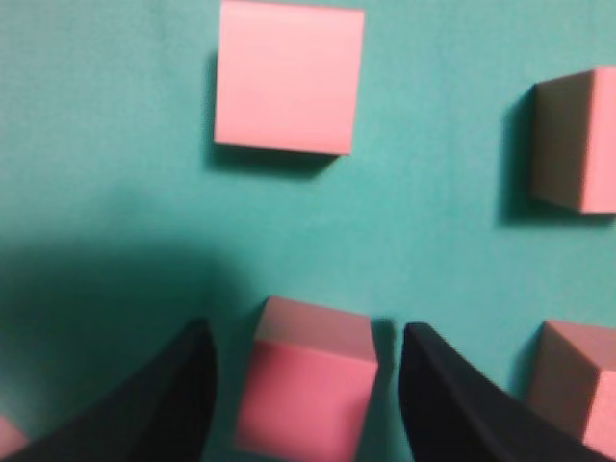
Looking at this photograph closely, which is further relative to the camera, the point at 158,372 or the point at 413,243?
the point at 413,243

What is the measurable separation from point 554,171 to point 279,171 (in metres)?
0.071

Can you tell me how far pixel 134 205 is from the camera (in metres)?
0.138

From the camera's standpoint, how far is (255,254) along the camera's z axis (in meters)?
0.139

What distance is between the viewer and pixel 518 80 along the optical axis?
127 millimetres

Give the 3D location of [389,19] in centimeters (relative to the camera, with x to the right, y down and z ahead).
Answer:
(2.1, -5.2, 12.8)

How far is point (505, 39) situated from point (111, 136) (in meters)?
0.111

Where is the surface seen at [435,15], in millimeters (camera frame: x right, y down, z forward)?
(33, -53, 127)

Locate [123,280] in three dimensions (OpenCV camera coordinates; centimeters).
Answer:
(-5.6, 2.0, 14.2)

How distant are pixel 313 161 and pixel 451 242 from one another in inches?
1.80

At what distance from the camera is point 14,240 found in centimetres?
14.2

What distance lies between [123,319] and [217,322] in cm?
2.8

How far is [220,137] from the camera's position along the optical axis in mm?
107

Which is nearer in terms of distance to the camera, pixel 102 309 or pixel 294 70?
pixel 294 70

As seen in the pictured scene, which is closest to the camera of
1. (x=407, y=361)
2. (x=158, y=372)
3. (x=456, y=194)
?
(x=158, y=372)

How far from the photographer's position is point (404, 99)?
0.130 meters

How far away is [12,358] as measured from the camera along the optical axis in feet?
0.487

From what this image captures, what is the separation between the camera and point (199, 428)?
0.104 metres

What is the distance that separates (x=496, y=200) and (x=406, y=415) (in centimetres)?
6.3

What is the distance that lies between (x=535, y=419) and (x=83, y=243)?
0.408 feet

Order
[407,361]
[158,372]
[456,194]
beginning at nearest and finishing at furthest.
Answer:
[158,372], [407,361], [456,194]

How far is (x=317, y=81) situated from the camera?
0.106 m

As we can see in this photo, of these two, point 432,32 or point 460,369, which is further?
point 432,32
